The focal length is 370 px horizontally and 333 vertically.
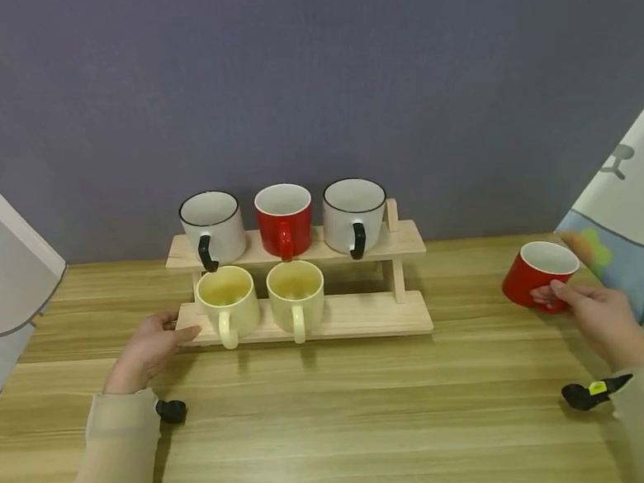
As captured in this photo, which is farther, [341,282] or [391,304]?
[341,282]

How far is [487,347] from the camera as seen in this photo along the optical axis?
23.35 inches

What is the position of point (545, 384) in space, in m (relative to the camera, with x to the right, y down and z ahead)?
(0.308, 0.221, 0.550)

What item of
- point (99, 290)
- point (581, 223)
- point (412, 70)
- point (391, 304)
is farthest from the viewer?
point (581, 223)

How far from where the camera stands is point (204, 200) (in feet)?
1.660

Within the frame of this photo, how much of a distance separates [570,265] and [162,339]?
61.3 cm

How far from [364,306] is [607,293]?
0.327 metres

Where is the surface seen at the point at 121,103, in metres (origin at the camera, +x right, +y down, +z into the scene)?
(-0.255, -0.195, 0.454)

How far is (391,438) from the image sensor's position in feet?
1.606

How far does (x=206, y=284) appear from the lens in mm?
531

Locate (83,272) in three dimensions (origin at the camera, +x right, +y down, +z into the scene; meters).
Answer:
(-0.481, 0.069, 0.703)

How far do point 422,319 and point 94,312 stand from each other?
569mm

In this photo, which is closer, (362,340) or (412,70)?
(412,70)

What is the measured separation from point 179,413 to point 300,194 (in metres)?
0.372

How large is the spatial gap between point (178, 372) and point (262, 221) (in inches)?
11.41

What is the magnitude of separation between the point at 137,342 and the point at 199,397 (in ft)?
0.431

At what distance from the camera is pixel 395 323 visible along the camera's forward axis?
56.8cm

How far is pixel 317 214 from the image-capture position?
601mm

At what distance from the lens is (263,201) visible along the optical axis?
1.713 feet

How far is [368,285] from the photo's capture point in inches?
28.56

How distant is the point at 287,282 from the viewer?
0.568 metres

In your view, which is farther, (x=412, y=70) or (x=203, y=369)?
(x=203, y=369)

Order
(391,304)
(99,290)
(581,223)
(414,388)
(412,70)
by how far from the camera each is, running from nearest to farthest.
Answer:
1. (412,70)
2. (414,388)
3. (391,304)
4. (99,290)
5. (581,223)
